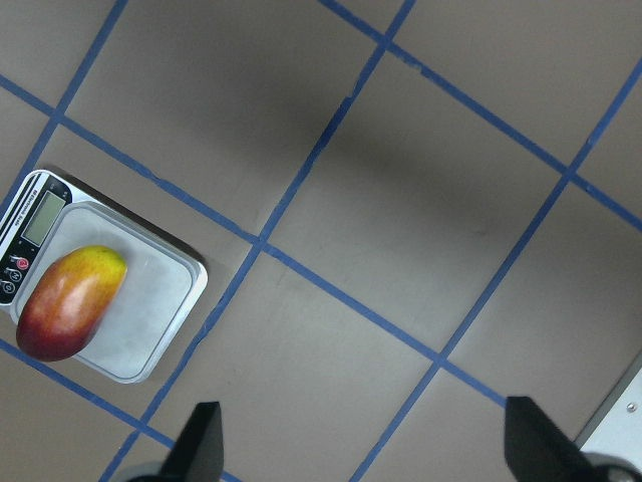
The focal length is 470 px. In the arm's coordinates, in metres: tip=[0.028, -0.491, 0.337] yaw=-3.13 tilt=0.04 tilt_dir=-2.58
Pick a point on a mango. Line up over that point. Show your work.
Mango: at (70, 300)
Where the gripper would land: (327, 267)
Error right in the image ≈ -0.223 m
Error up in the image ≈ -0.009 m
Image right, in the arm's axes = (cos(yaw), sin(yaw)) = (cos(-3.13), sin(-3.13)) = (-1.000, -0.012)
Image up, in the arm's axes = (-sin(yaw), cos(yaw)) = (0.012, -1.000)
Move = error right × image right + error up × image up = -0.223 × (-1.000, -0.012) + (-0.009) × (0.012, -1.000) = (0.223, 0.012) m
Target = tip + move = (0.028, -0.491) + (0.223, 0.012) = (0.251, -0.479) m
Distance to move = √(0.223² + 0.012²) = 0.223 m
Lined up before the move (within 0.02 m)? 0.223 ≥ 0.02, so no
